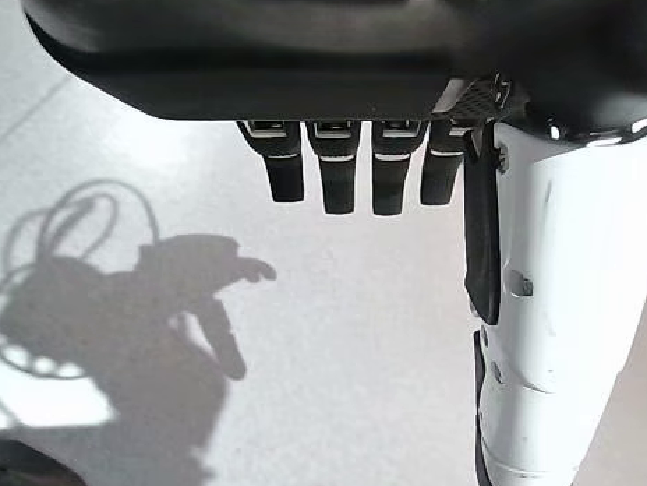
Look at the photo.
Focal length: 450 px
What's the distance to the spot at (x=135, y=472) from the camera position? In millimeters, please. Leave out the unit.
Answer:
366
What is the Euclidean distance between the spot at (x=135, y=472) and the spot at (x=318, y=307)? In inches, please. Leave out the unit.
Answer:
8.1
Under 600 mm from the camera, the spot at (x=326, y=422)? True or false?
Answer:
True.
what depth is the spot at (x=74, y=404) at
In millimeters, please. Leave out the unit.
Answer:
358
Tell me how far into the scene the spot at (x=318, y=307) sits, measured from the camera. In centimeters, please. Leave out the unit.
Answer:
47.0
